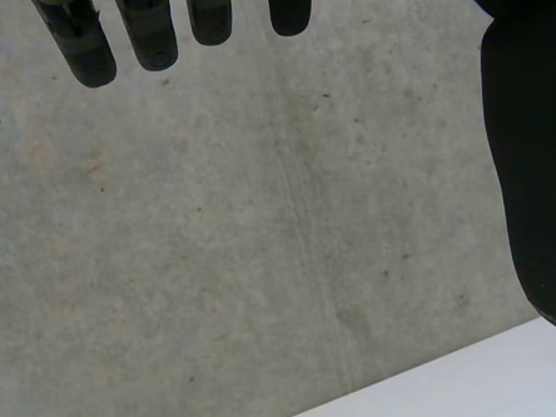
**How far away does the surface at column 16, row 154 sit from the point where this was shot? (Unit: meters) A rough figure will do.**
0.61 meters

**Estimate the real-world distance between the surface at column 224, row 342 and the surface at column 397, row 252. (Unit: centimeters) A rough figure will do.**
28 centimeters

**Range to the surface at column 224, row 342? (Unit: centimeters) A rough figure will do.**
67 centimeters

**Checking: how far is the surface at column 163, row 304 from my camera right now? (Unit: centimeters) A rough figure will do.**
65 centimeters

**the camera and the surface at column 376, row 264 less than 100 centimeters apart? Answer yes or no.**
yes

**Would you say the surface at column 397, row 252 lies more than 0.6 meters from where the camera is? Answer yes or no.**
yes

